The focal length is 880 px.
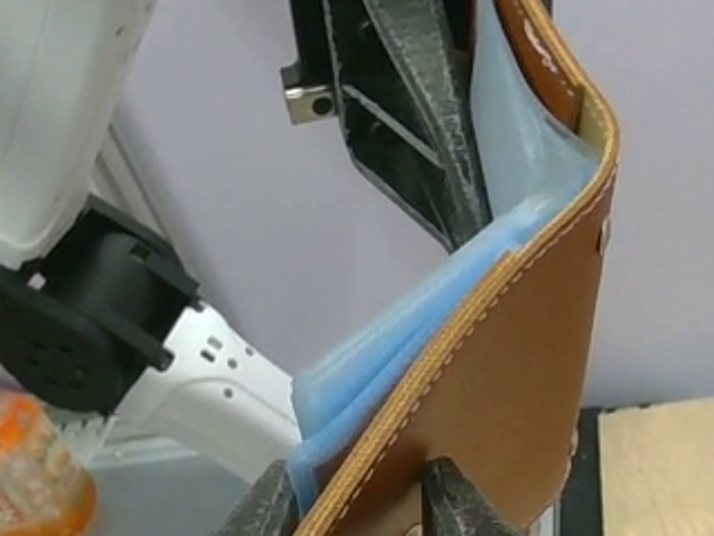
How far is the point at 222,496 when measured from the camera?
825 millimetres

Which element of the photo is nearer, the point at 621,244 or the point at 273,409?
the point at 273,409

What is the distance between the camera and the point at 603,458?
0.709 meters

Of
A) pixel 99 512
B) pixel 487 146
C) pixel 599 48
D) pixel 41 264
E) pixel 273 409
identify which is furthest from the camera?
pixel 99 512

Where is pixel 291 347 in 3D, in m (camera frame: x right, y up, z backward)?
(-0.062, -0.076, -0.828)

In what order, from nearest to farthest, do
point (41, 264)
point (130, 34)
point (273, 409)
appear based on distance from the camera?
point (130, 34)
point (41, 264)
point (273, 409)

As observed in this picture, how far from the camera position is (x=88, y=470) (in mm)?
936

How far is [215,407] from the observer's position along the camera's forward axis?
453mm

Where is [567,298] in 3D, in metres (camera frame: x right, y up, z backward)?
(0.037, -0.006, -0.156)

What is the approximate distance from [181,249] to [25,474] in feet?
0.827

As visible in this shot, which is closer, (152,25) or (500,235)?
(500,235)

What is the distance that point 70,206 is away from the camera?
0.413 meters

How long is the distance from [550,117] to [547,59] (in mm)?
11

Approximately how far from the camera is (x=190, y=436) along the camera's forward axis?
46.6 cm

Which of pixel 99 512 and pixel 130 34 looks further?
pixel 99 512

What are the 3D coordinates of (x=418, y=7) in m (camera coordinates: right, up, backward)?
(0.014, 0.058, -0.207)

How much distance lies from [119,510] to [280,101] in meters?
0.438

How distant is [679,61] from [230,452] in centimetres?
41.3

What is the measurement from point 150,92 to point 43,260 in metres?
0.305

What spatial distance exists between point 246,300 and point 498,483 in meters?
0.655

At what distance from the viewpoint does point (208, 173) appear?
744 mm

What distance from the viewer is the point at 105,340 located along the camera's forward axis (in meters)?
0.425

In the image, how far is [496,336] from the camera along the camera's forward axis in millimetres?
140
